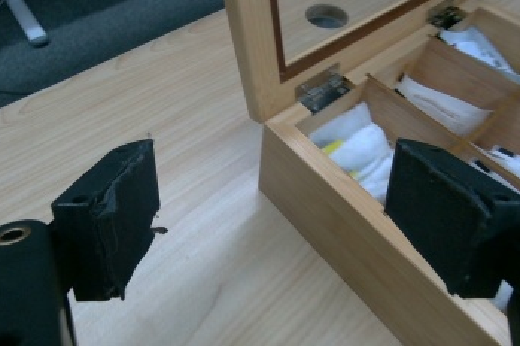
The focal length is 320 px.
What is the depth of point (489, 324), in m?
0.13
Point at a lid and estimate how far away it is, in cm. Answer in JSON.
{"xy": [310, 30], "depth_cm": 35.6}
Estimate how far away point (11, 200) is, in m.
0.23
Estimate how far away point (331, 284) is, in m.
0.21
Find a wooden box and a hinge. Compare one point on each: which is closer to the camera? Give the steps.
Wooden box: pixel (386, 46), depth ≈ 22.4 cm
Hinge: pixel (325, 88), depth ≈ 20.0 cm
Comparison: 20.0 < 22.4
Closer: hinge
